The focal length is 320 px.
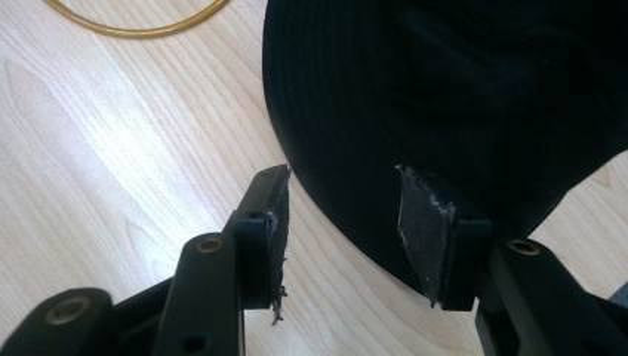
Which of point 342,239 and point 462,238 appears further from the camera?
point 342,239

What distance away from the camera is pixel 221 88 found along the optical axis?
21.7 cm

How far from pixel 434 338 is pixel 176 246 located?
0.601 ft

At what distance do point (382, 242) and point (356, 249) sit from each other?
1.9 centimetres

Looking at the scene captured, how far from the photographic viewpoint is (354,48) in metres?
0.21

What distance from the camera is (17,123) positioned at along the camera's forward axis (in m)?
0.20

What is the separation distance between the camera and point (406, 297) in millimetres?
218

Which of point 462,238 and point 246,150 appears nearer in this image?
point 462,238

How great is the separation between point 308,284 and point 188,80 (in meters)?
0.16

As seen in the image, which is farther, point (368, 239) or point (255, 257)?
point (368, 239)

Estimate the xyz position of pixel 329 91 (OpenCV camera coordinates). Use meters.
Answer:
(0.010, -0.055, 0.207)

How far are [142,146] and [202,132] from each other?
39 mm

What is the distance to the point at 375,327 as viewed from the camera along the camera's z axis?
0.21 m

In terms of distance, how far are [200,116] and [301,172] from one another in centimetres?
7.7

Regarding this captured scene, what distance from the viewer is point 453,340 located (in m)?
0.22

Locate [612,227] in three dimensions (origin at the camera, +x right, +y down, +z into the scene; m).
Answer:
(0.220, 0.037, 0.236)

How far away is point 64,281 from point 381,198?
0.21 m

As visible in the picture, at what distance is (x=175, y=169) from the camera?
8.28 inches

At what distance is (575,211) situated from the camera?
234mm

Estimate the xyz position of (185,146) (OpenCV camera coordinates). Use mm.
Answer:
(-84, -21, 212)

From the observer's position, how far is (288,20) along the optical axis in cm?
21.5
